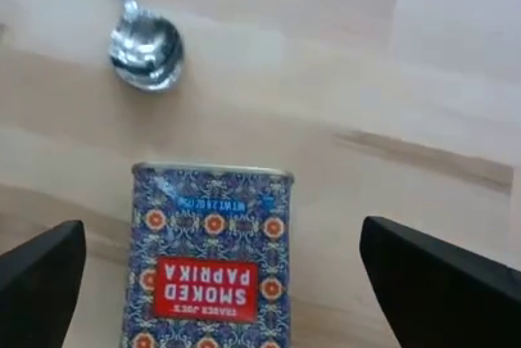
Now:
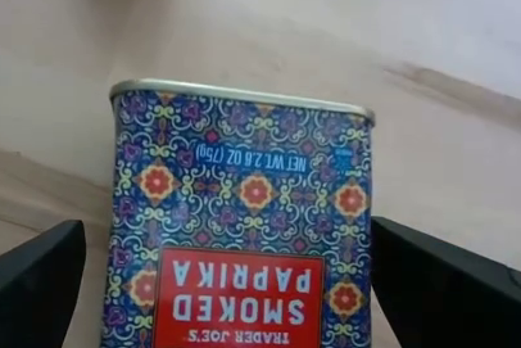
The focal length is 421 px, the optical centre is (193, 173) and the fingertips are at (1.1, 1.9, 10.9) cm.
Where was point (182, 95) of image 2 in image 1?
[169, 170]
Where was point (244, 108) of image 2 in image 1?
[205, 175]
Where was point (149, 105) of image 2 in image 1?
[150, 176]
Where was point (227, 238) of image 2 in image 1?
[197, 251]
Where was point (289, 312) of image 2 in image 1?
[236, 296]
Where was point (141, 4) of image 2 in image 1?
[160, 106]
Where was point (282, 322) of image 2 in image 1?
[232, 302]
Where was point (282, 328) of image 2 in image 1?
[232, 306]
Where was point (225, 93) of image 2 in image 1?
[193, 167]
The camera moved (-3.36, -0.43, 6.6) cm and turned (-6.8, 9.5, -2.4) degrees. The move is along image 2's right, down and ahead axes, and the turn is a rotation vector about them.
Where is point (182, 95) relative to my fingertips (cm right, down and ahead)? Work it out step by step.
Match in image 1: (169, 170)
Lens distortion: small
Corrected for the turn = (169, 170) rotated by (6.8, -9.5, 2.4) degrees = (98, 116)
Parallax in x = 98 − 182 = -84 px
Pixels from centre = 98 − 193 = -95 px
Depth = (focal length × move right − pixels from centre × move ahead) ÷ parallax = (421 × (-3.36) − (-95) × 6.6) ÷ (-84) = (-1414.56 − (-627)) ÷ (-84) = -787.56 ÷ (-84) = 9.4 cm
Right of the camera = (x − centre x) × depth ÷ focal length = (182 − 193) × 9.4 ÷ 421 = -0.2 cm
Down from the camera = (y − centre y) × depth ÷ focal length = (95 − 173) × 9.4 ÷ 421 = -1.7 cm
Offset = (right, down, depth) − fingertips = (-0.2, -1.7, 9.4) − (1.1, 1.9, 10.9) = (-1.3, -3.6, -1.5) cm
Between the fingers? no
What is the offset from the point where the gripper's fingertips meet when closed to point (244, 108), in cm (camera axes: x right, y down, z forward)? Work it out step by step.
Match in image 1: (205, 175)
Lens distortion: small
Corrected for the turn = (205, 175) rotated by (6.8, -9.5, 2.4) degrees = (136, 124)
Parallax in x = 136 − 244 = -108 px
Pixels from centre = 136 − 193 = -57 px
Depth = (focal length × move right − pixels from centre × move ahead) ÷ parallax = (421 × (-3.36) − (-57) × 6.6) ÷ (-108) = (-1414.56 − (-376.2)) ÷ (-108) = -1038.36 ÷ (-108) = 9.6 cm
Right of the camera = (x − centre x) × depth ÷ focal length = (244 − 193) × 9.6 ÷ 421 = 1.2 cm
Down from the camera = (y − centre y) × depth ÷ focal length = (108 − 173) × 9.6 ÷ 421 = -1.5 cm
Offset = (right, down, depth) − fingertips = (1.2, -1.5, 9.6) − (1.1, 1.9, 10.9) = (0.1, -3.4, -1.3) cm
Between the fingers? no
